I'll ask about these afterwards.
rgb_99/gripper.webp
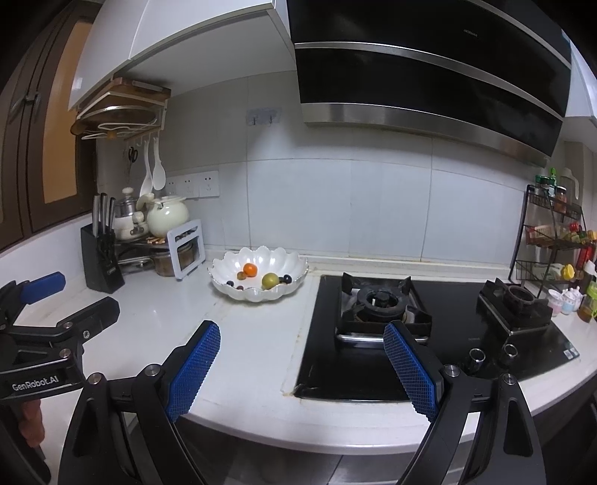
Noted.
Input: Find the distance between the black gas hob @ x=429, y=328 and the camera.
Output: 15.8 inches
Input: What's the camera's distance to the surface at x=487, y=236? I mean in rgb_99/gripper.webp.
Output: 24.7 inches
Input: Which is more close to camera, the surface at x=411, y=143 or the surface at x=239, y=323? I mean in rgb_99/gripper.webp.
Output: the surface at x=239, y=323
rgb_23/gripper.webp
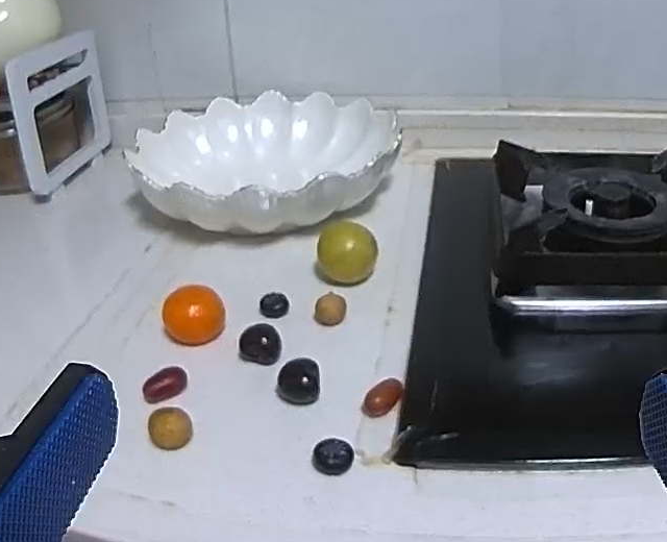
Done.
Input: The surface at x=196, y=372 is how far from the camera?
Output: 17.1 inches
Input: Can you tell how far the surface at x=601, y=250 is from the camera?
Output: 18.4 inches
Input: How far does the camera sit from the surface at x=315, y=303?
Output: 19.6 inches
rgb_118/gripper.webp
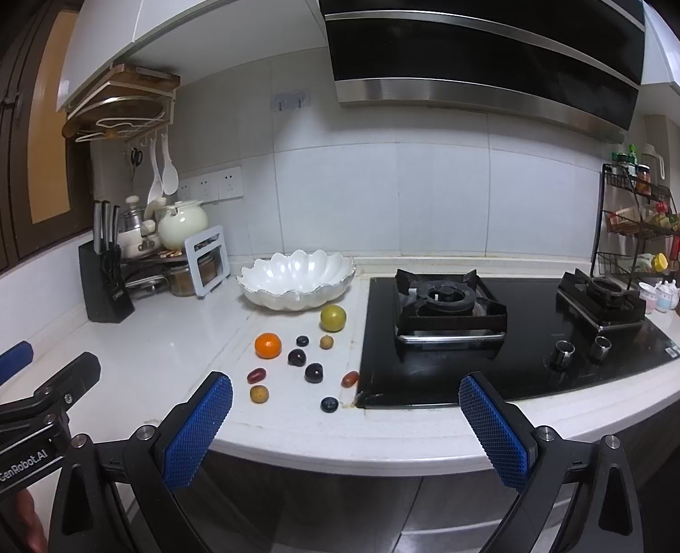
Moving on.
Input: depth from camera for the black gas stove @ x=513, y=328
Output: 17.9 inches
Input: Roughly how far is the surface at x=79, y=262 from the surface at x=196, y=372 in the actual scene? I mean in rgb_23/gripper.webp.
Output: 8.5 inches
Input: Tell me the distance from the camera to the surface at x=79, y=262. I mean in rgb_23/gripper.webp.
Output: 22.6 inches
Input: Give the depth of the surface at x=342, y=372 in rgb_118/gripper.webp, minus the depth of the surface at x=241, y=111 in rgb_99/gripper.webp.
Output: -8.9 inches
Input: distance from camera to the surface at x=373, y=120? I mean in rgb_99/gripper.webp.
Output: 19.6 inches
